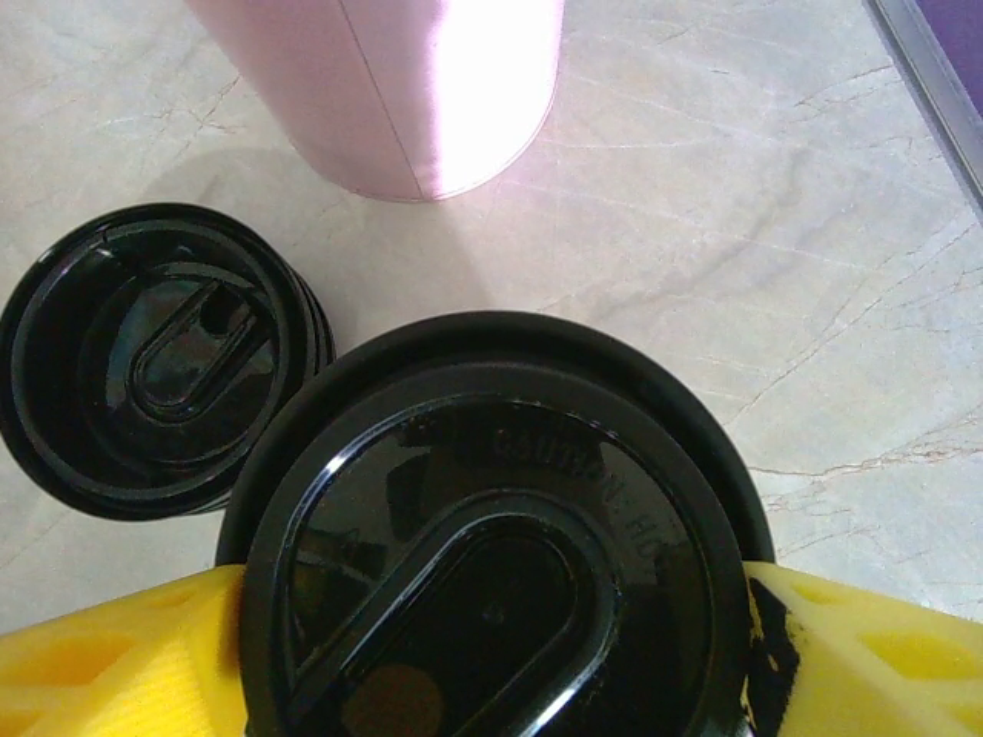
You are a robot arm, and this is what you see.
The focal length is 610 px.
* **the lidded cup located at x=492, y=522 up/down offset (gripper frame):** Up 1.6 centimetres
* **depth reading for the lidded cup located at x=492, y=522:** 8.4 centimetres
